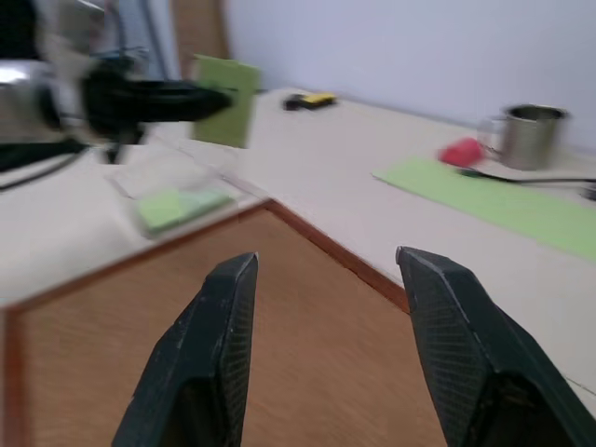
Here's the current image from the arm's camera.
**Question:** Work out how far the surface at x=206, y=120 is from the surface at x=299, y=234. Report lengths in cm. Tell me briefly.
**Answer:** Close to 14.7 centimetres.

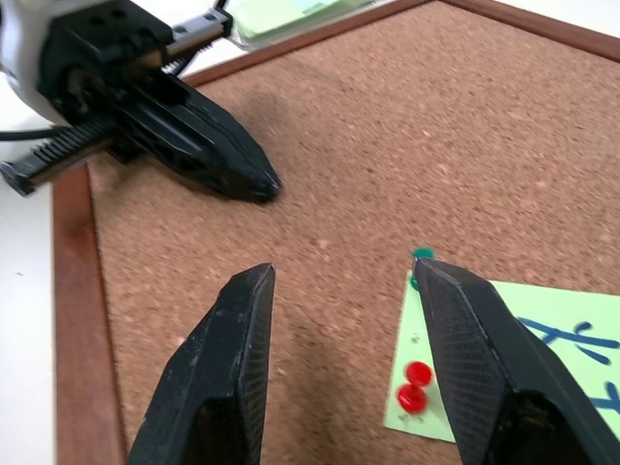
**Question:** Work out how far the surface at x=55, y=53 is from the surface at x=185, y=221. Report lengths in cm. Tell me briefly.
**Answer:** Close to 8.3 centimetres.

